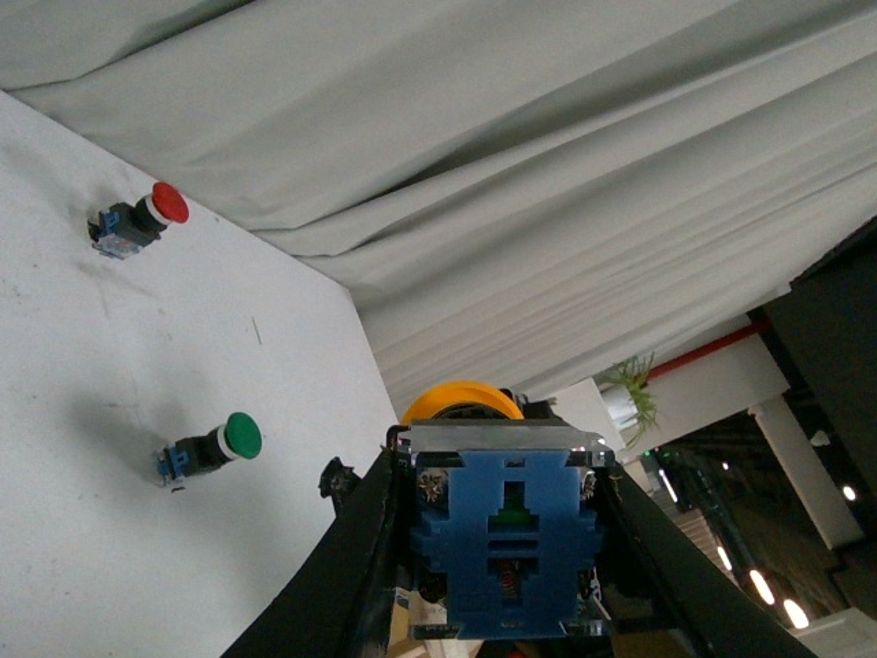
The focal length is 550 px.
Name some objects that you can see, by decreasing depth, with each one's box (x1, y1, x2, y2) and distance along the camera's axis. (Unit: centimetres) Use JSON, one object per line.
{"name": "grey curtain", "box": [0, 0, 877, 409], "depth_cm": 83.8}
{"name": "green push button switch", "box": [225, 413, 262, 459], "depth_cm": 41.6}

